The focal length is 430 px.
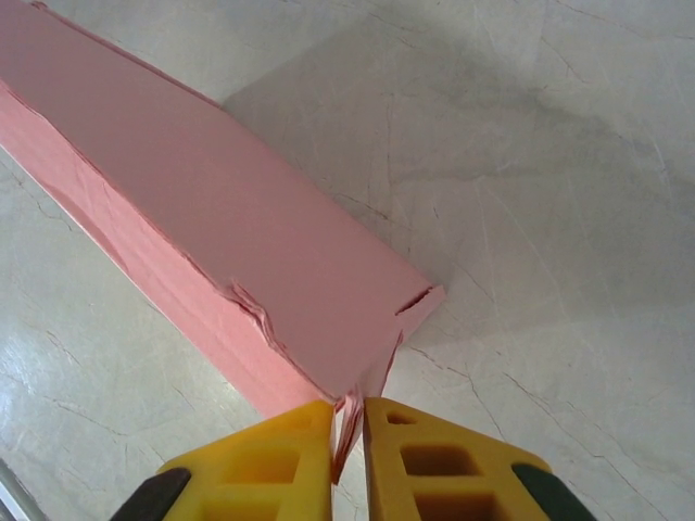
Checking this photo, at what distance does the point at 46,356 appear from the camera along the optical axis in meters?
0.264

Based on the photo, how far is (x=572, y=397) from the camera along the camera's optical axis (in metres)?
0.181

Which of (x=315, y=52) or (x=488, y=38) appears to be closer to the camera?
(x=488, y=38)

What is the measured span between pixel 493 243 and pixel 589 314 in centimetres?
4.9

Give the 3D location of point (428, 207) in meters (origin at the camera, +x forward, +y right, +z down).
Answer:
(0.198, 0.040, -0.025)

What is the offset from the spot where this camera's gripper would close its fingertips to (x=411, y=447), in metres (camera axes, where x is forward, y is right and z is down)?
(-0.023, 0.010, -0.004)

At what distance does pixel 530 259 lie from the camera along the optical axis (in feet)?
0.608

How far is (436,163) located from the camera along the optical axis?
0.644 feet

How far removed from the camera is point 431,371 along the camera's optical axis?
198 mm

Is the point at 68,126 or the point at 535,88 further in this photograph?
the point at 535,88

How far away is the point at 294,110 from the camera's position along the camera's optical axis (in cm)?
21.6

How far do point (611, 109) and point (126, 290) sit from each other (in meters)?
0.260

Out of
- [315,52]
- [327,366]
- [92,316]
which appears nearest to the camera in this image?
[327,366]

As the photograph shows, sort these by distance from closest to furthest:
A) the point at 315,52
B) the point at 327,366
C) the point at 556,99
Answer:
the point at 327,366
the point at 556,99
the point at 315,52

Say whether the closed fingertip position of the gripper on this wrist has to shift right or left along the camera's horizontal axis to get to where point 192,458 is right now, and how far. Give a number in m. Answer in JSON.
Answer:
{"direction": "left", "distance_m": 0.025}

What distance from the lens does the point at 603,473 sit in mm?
178

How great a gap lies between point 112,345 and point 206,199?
0.614 ft

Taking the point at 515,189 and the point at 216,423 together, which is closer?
the point at 515,189

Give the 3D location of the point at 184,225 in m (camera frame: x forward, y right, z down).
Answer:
(0.095, -0.035, -0.008)

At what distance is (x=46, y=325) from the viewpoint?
264 millimetres

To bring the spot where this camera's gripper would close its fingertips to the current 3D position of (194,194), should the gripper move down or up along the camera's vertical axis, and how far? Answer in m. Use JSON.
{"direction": "up", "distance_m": 0.052}

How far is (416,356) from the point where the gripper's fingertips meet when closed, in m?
0.112

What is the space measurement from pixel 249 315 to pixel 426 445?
40 mm

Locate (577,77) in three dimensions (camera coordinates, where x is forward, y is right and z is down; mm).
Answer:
(179, 100, -78)

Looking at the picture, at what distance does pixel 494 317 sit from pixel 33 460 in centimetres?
29.3

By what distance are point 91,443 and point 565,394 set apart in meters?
0.263

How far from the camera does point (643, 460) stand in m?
0.174
